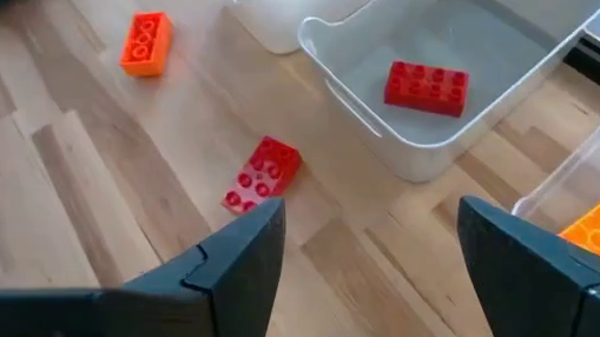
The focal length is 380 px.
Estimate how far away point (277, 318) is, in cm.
26.4
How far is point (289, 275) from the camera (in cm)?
27.7
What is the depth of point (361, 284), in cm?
27.0
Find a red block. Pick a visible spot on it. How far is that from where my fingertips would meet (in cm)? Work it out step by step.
Where the fingertips would meet: at (378, 212), depth: about 10.9 cm
Red block: at (263, 173), depth: about 29.2 cm
Ahead = object depth - fingertip depth = 29.2 - 10.9 = 18.3 cm
Right of the fingertips: about -7.0 cm
Down from the fingertips: about 0.1 cm
Distance = sqrt(ahead^2 + right^2 + down^2) = sqrt(18.3^2 + (-7.0)^2 + 0.1^2) = 19.6 cm
